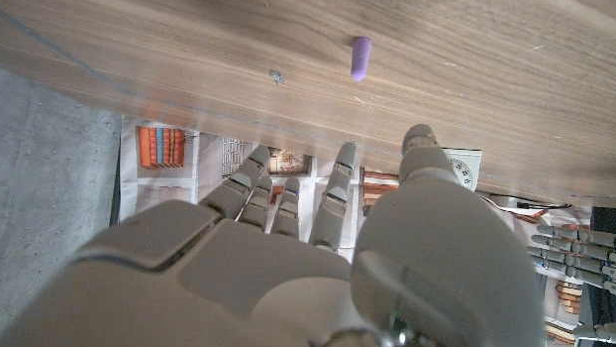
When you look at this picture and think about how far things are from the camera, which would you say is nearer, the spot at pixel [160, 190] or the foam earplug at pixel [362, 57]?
foam earplug at pixel [362, 57]

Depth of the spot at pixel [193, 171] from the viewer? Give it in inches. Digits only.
26.9

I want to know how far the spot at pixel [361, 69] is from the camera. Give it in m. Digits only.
0.153

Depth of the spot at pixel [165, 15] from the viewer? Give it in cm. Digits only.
17.9

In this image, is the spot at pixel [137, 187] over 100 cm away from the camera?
No

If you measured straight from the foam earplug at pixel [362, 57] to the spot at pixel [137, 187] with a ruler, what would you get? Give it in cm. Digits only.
76.0

